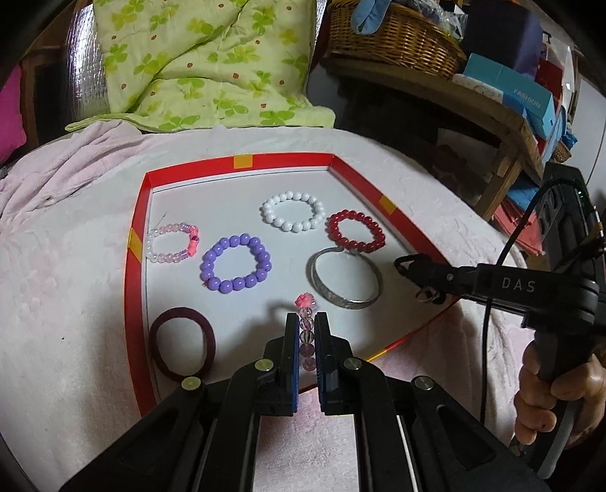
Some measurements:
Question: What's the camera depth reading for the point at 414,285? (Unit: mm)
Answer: 204 mm.

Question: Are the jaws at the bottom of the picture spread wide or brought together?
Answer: The gripper is nearly closed, with a bracelet held between its jaws.

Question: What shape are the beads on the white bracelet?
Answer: Round, like little balls

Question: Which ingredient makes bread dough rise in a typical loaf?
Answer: Yeast

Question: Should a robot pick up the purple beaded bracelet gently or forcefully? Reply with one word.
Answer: Gently

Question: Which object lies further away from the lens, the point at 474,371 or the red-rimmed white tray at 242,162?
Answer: The red-rimmed white tray at 242,162.

